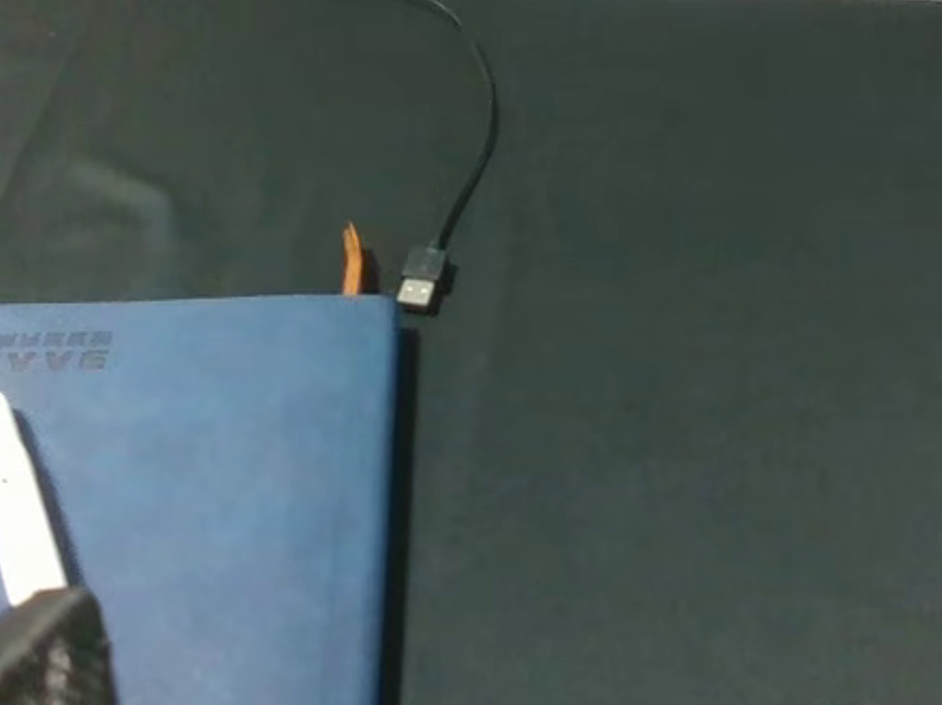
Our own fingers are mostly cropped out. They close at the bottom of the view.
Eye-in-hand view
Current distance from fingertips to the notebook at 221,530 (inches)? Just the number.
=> 11
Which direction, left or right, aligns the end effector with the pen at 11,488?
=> left
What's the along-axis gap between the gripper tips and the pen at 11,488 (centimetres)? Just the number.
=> 25
